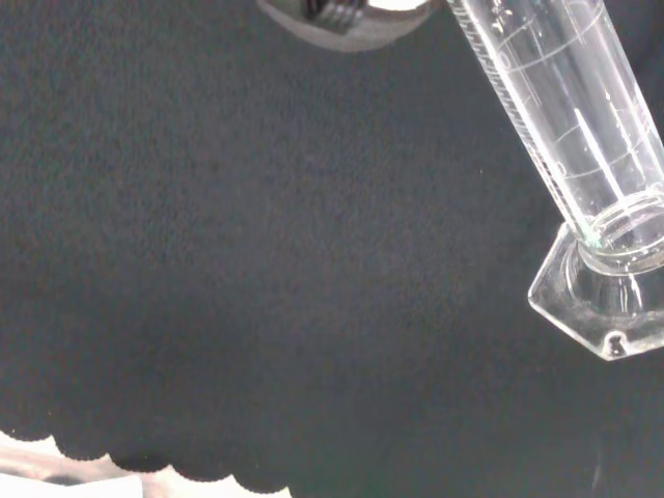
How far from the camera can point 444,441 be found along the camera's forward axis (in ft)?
1.29

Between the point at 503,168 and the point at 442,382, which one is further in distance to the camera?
the point at 442,382

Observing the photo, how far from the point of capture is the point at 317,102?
0.28 meters

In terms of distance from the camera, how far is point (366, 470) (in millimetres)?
397

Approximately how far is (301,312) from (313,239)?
0.04 metres

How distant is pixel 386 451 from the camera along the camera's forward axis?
0.39 m

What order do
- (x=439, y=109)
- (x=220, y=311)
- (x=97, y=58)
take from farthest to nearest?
(x=220, y=311), (x=439, y=109), (x=97, y=58)

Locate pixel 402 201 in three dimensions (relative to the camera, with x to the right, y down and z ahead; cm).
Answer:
(3.3, -2.4, 31.2)

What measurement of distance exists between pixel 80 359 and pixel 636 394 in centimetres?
32.6

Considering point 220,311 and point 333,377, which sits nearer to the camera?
point 220,311

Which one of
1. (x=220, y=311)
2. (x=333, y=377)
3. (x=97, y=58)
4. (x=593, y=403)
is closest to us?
(x=97, y=58)

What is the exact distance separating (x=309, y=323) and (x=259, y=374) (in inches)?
1.67

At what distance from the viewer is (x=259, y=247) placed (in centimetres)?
31.4

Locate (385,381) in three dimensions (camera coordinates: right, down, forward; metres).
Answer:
(0.029, 0.076, 0.365)

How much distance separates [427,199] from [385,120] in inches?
1.84

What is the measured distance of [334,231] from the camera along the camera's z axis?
315 mm

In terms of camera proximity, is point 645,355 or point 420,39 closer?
point 420,39

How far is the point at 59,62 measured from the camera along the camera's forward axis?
0.859 feet

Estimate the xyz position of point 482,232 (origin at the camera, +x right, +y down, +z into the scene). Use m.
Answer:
(0.076, -0.009, 0.326)

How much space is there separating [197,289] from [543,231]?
180 millimetres

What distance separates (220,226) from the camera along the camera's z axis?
0.31 m

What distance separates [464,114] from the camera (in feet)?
0.96

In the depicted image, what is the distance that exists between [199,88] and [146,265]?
0.09m
